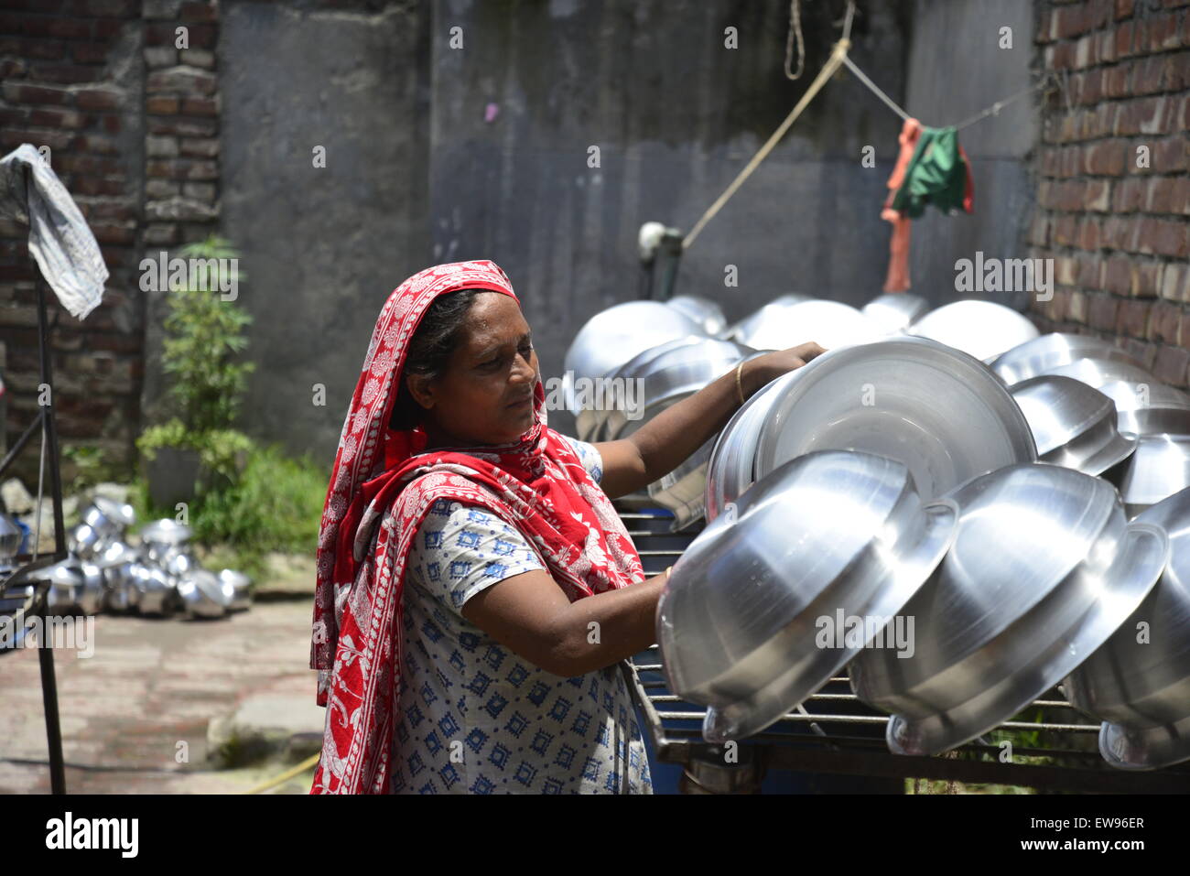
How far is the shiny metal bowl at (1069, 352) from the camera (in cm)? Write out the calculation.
Endpoints: (990, 366), (1115, 345)
Physical size ≈ 24.8 cm
Apparent size = √((1115 - 990)² + (366 - 345)²) = 127 px
Focal length ≈ 1180 px
Distance = focal length · physical size / apparent size = 1180 · 24.8 / 127 = 230.4 cm
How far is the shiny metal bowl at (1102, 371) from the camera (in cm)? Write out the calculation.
Endpoints: (1049, 371), (1156, 381)
Physical size ≈ 20.1 cm
Apparent size = √((1156 - 1049)² + (381 - 371)²) = 107 px
Distance = focal length · physical size / apparent size = 1180 · 20.1 / 107 = 221.7 cm
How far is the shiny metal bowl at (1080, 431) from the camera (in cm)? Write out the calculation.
Endpoints: (1054, 374), (1098, 475)
Physical size ≈ 17.3 cm
Apparent size = √((1098 - 1054)² + (475 - 374)²) = 110 px
Distance = focal length · physical size / apparent size = 1180 · 17.3 / 110 = 185.6 cm
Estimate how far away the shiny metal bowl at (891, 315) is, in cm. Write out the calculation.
Endpoints: (860, 309), (929, 309)
Physical size ≈ 18.4 cm
Apparent size = 929 - 860 = 69 px
Distance = focal length · physical size / apparent size = 1180 · 18.4 / 69 = 314.7 cm
